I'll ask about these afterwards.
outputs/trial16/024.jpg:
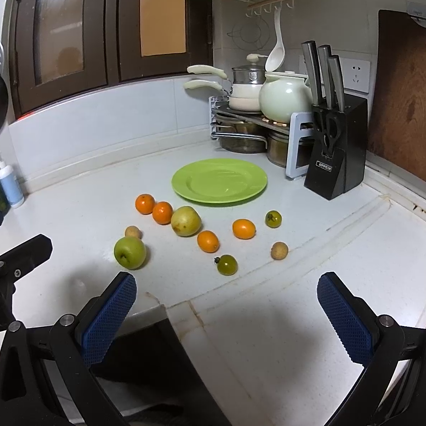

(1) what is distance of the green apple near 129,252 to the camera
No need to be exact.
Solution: Around 29 centimeters.
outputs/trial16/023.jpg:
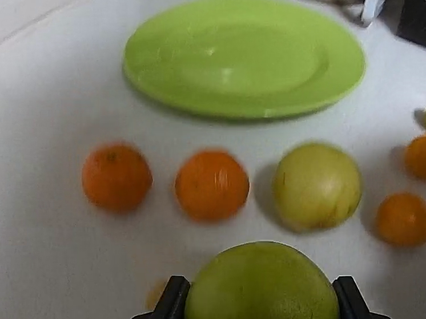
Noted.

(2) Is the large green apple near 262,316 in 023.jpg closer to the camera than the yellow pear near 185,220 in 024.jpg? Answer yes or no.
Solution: Yes.
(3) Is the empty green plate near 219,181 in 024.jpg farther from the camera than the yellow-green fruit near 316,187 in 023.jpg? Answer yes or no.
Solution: Yes.
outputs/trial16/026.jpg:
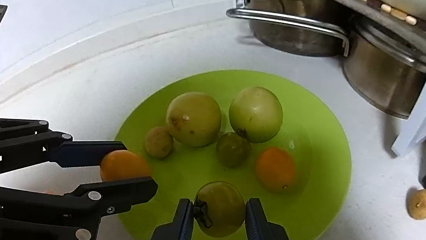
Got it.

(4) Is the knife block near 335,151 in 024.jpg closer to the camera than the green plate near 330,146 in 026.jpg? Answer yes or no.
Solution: No.
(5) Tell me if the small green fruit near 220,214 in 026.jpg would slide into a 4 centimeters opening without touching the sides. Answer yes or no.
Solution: Yes.
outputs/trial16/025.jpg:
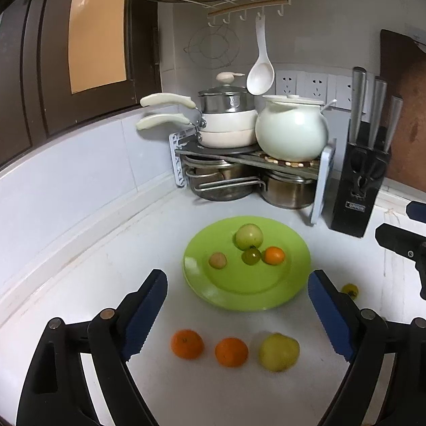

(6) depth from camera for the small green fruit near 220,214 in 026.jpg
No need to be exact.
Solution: Around 11 centimeters.
